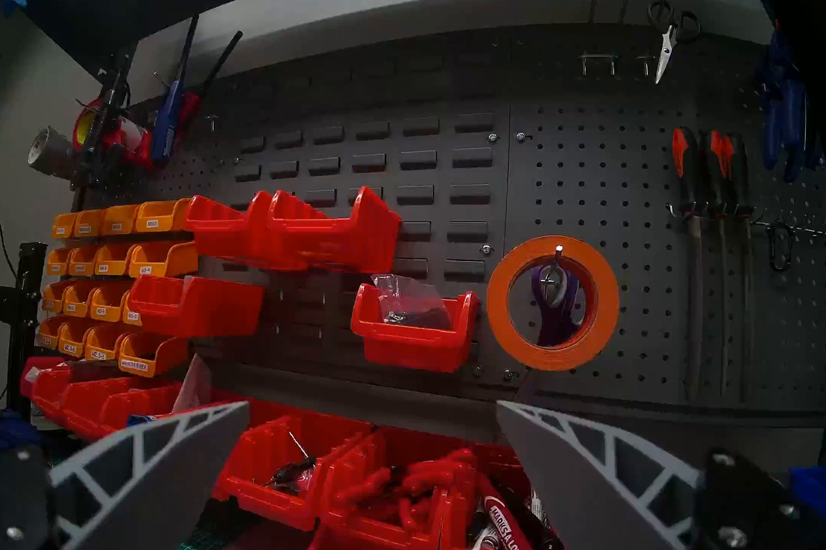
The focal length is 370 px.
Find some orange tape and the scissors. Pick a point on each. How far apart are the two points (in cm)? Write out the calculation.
Orange tape: pixel (580, 259), depth ≈ 29.9 cm
Scissors: pixel (678, 27), depth ≈ 29.7 cm
Offset across the image ≈ 29.8 cm
Depth offset = 29.9 − 29.7 = 0.2 cm
Distance = √(offset across the image² + depth offset²) = √(29.8² + 0.2²) = 29.8 cm
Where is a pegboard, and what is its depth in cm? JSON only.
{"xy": [419, 121], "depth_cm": 50.4}
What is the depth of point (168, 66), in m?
0.892
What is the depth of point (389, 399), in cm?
49.1
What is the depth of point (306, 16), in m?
0.738
